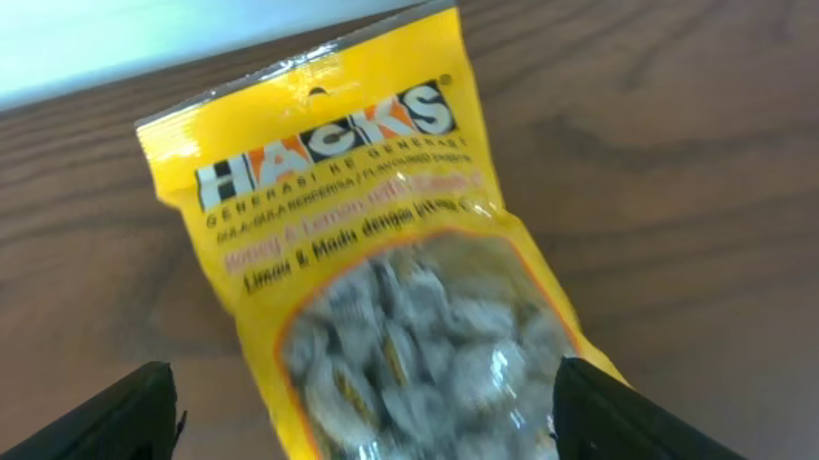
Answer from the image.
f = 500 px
Operator: Tell the distance of the fingers tips to the yellow packet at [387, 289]. Give it in inches. Answer in a sentence.
Robot: I estimate 2.0 inches.
